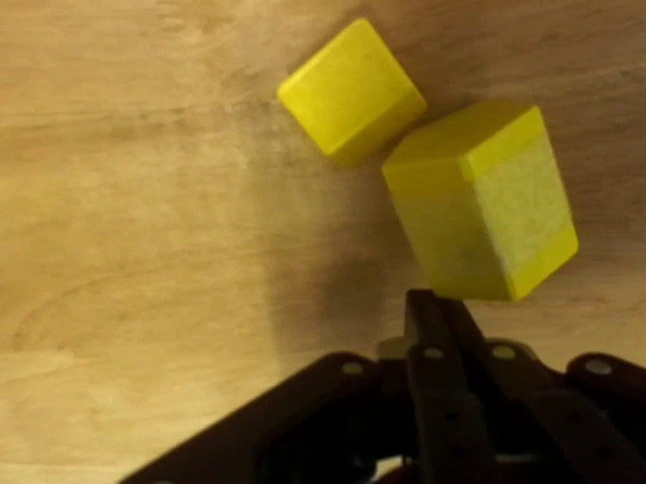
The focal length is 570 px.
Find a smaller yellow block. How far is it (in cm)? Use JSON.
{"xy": [347, 89], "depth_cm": 13.9}
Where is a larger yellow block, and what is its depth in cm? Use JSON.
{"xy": [520, 206], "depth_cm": 12.6}
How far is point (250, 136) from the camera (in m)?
0.163
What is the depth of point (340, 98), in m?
0.140
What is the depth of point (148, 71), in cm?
15.6
